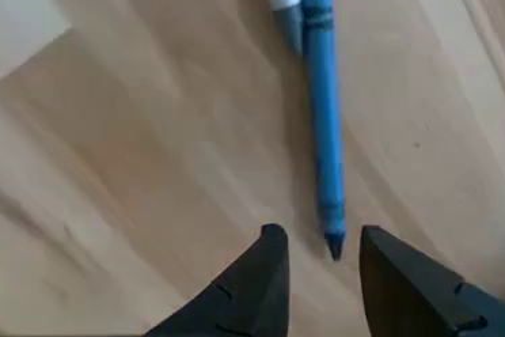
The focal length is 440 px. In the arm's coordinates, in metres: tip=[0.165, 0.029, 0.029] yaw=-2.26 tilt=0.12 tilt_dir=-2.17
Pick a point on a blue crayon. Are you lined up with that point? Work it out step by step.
Blue crayon: at (322, 114)
Going straight down, the gripper lands at: (305, 179)
Offset right in the picture ≈ 0.004 m
Offset up in the picture ≈ 0.024 m
Picture right, in the arm's axes = (cos(yaw), sin(yaw)) = (cos(-2.26), sin(-2.26)) = (-0.636, -0.772)
Picture up, in the arm's axes = (-sin(yaw), cos(yaw)) = (0.772, -0.636)
Move = offset right × picture right + offset up × picture up = 0.004 × (-0.636, -0.772) + 0.024 × (0.772, -0.636) = (0.016, -0.018) m
New position = tip + move = (0.165, 0.029) + (0.016, -0.018) = (0.181, 0.011) m
Length of the move = √(0.016² + (-0.018)²) = 0.024 m
Lined up (within 0.02 m)? 0.024 ≥ 0.02, so no
